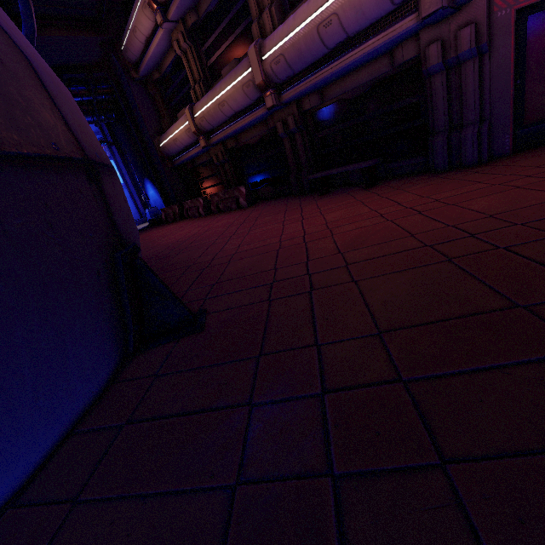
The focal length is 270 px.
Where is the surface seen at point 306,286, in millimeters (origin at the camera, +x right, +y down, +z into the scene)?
(369, 150, 2914)

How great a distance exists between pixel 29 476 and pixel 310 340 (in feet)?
6.30

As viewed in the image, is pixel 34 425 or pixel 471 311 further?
pixel 471 311

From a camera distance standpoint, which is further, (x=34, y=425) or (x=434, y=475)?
(x=34, y=425)

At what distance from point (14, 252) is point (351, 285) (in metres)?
2.47

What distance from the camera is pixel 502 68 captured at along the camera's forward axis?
17.7 ft

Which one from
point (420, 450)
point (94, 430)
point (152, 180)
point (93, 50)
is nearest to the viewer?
point (420, 450)

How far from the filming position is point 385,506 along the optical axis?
1.02m

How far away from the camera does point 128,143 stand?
20.0 m

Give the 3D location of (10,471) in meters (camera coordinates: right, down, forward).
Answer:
(-1.42, 1.08, 1.48)

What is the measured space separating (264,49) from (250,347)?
9.07 m

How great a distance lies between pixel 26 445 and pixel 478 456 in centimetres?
227

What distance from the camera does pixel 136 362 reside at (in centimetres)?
250

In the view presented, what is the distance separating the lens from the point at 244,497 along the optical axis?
118cm

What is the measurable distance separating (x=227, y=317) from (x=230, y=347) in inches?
21.6

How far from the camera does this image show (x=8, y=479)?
4.88 feet

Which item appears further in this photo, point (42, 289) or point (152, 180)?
point (152, 180)

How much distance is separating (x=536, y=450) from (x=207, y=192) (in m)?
17.4

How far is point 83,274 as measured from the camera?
191cm

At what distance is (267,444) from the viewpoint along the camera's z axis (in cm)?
138

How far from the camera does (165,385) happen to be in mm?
2062

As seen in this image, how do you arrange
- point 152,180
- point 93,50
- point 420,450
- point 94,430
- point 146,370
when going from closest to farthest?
point 420,450, point 94,430, point 146,370, point 93,50, point 152,180

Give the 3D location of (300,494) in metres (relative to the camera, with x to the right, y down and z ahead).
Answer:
(0.12, 0.92, 1.13)
